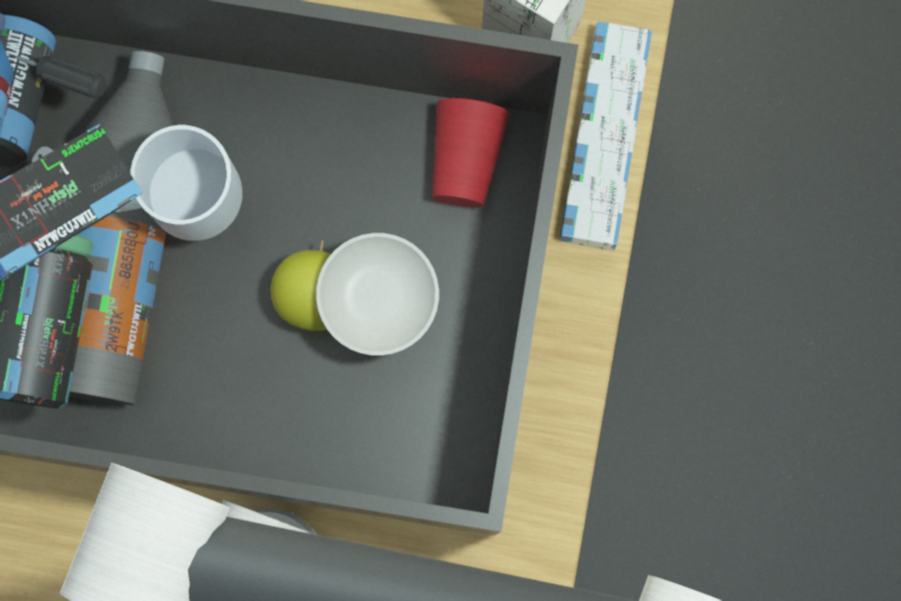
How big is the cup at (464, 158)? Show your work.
True span ≈ 9.4 cm
Opposite edges: (457, 204), (474, 101)
Apparent span = √((474 - 457)² + (204 - 101)²) = 104 px
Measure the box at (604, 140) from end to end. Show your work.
True span ≈ 20.5 cm
Opposite edges: (587, 246), (624, 26)
Apparent span = √((624 - 587)² + (246 - 26)²) = 223 px
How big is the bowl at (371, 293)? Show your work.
True span ≈ 10.5 cm
Opposite edges: (316, 293), (437, 293)
Apparent span = 437 - 316 = 121 px
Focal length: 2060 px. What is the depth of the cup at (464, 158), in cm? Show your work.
Distance = focal length · true span / apparent span = 2060 · 9.4 / 104 = 186.2 cm
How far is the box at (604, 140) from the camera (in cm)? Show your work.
Distance = focal length · true span / apparent span = 2060 · 20.5 / 223 = 189.4 cm
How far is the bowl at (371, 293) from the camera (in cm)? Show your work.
Distance = focal length · true span / apparent span = 2060 · 10.5 / 121 = 178.8 cm
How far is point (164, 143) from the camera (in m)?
1.753
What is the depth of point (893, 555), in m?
2.761
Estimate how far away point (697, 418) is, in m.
2.783
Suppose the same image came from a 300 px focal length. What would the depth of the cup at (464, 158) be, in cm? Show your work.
Distance = focal length · true span / apparent span = 300 · 9.4 / 104 = 27.1 cm
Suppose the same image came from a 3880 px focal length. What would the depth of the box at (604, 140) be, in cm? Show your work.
Distance = focal length · true span / apparent span = 3880 · 20.5 / 223 = 356.7 cm
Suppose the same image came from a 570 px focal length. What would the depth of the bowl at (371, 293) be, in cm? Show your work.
Distance = focal length · true span / apparent span = 570 · 10.5 / 121 = 49.5 cm
